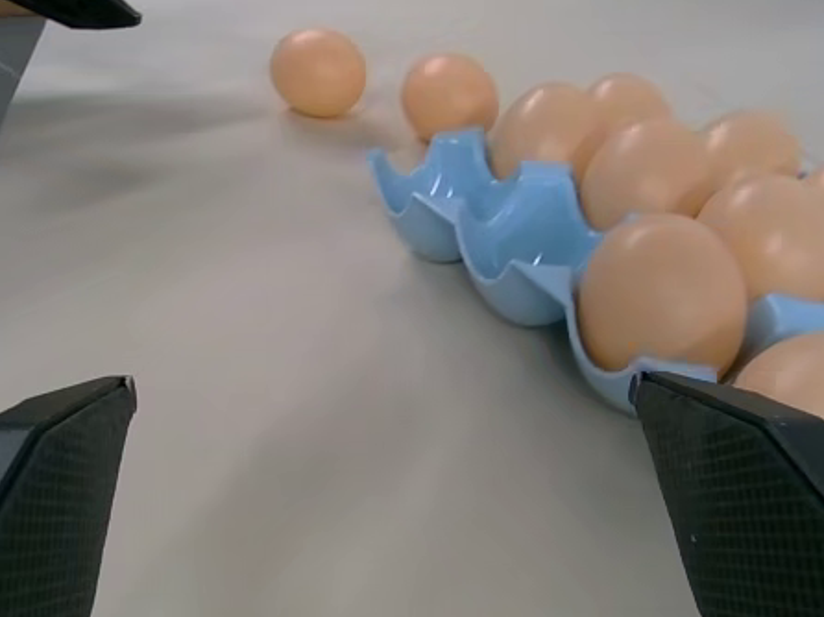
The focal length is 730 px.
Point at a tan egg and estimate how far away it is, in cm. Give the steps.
Position in the image: (660, 294)
Edges: (579, 291), (745, 294)
Size in pixels = √((745 − 579)² + (294 − 291)²) = 166 px
Actual size ≈ 4.1 cm
Depth = focal length × actual size / size in pixels = 730 × 4.1 / 166 = 18.0 cm
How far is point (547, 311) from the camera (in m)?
0.214
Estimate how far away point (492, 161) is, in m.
0.282
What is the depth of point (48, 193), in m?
0.285
